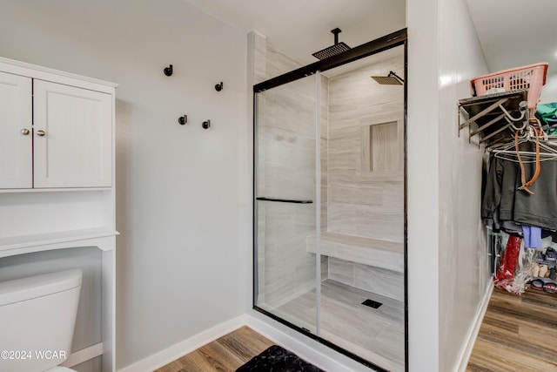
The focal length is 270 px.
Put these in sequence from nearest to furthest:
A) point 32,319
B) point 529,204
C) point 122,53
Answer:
point 32,319 → point 122,53 → point 529,204

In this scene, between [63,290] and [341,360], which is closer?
[63,290]

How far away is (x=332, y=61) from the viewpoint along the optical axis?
73.3 inches

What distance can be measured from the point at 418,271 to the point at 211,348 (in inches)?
63.8

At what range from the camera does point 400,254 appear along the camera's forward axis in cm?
234

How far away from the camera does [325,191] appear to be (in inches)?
128

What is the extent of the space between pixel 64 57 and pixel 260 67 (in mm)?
1432

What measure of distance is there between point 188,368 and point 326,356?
3.15 feet

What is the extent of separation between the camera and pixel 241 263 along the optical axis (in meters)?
2.42

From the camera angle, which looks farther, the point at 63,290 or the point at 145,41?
the point at 145,41

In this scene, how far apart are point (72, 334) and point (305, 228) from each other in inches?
69.2

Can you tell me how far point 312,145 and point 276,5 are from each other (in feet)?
3.52

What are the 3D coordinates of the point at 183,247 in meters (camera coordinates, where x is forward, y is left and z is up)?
(2.02, 0.71, -0.46)

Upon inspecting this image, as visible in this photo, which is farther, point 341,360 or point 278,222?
point 278,222

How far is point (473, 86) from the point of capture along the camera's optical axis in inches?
79.0

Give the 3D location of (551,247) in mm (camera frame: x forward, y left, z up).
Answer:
(3109, -3128, -709)

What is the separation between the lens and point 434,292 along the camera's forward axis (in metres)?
1.37

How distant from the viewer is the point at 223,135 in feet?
7.44

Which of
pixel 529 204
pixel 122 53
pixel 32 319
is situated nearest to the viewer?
pixel 32 319

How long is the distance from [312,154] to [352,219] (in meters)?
1.15

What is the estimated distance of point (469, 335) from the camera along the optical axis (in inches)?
81.9

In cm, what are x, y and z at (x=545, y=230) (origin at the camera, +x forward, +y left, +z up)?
(230, -227, -38)

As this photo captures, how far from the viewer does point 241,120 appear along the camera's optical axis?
2.40 m
